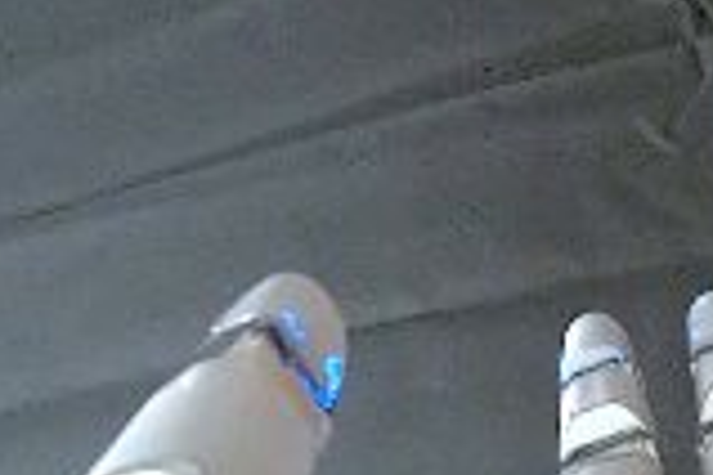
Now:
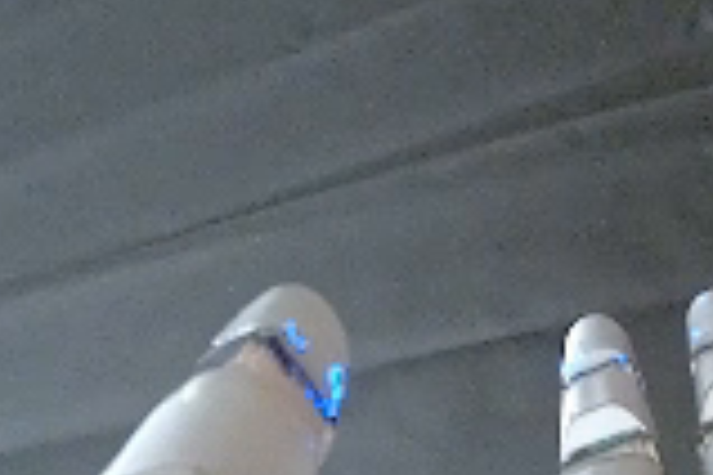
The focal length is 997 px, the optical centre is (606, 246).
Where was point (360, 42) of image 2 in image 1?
[272, 3]
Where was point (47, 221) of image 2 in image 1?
out of view
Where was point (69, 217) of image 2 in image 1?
out of view
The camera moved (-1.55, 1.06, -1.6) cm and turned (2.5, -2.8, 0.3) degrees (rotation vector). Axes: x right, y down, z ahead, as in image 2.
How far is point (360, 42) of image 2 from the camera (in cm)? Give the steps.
Same point in image 1: (272, 3)
Lens distortion: small, but non-square pixels can throw off triangulation
Depth ≈ 59.4 cm
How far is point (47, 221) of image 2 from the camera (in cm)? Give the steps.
Same point in image 1: out of view, so can't triangulate
Depth ≈ 61.2 cm
